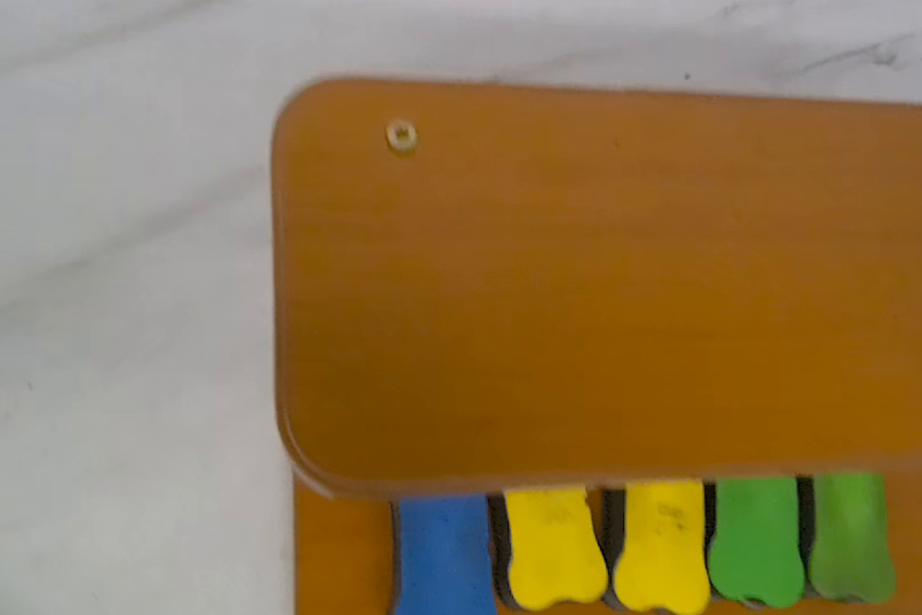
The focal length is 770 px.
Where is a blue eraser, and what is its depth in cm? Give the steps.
Pixel: (443, 542)
Edges: (395, 579), (491, 575)
Span in pixels = sqrt((491 - 395)**2 + (579 - 575)**2) = 96 px
Actual span ~ 3.3 cm
Depth = focal length * actual span / span in pixels = 770 * 3.3 / 96 = 26.5 cm
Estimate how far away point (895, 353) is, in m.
0.191
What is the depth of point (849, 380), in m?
0.186
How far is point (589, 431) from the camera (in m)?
0.171
